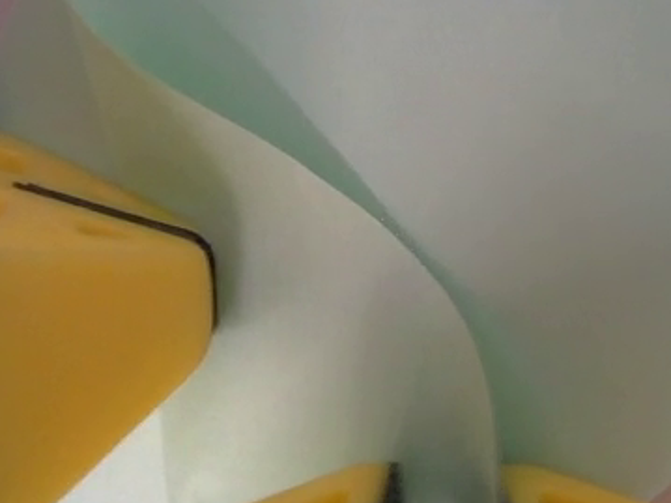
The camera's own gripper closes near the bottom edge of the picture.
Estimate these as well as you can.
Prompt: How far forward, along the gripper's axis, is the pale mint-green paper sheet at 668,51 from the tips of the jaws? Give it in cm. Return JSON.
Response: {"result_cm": 0.6}

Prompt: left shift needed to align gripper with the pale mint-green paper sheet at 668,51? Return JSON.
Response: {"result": false}

